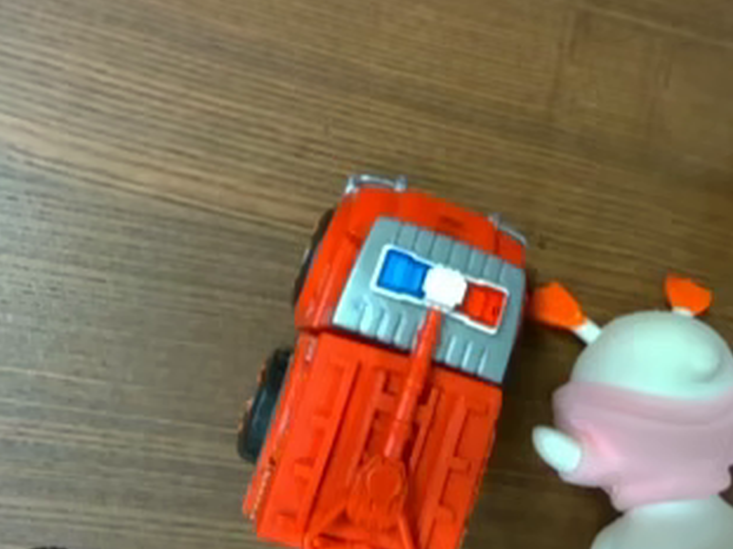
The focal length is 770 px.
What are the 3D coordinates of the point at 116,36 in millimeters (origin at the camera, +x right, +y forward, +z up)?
(-74, 243, 71)

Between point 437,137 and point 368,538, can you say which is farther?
point 437,137

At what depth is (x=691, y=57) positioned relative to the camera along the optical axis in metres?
0.264

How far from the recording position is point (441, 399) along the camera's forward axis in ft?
0.560

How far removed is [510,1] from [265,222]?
11.2 centimetres

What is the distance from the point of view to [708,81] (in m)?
0.264

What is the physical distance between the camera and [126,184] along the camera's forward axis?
0.776 ft

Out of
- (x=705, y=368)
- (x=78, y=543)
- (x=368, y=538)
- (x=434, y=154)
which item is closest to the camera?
(x=368, y=538)

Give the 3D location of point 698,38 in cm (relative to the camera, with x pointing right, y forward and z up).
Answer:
(11.9, 26.6, 8.4)

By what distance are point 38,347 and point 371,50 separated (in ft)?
0.442

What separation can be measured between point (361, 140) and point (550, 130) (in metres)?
0.063

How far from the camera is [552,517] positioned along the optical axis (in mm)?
235

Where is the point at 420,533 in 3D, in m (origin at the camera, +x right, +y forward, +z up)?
(0.012, 0.164, -0.057)

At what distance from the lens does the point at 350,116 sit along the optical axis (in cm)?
24.7

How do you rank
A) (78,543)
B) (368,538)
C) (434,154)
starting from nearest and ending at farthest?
(368,538)
(78,543)
(434,154)

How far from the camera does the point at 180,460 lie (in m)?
0.226

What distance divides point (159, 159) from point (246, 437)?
8.9 centimetres

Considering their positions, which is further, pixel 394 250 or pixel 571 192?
pixel 571 192

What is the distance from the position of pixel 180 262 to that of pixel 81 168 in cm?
3.9

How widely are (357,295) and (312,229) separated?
75 mm

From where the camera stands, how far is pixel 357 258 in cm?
17.3

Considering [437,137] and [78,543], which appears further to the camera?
[437,137]

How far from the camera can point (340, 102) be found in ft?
0.812
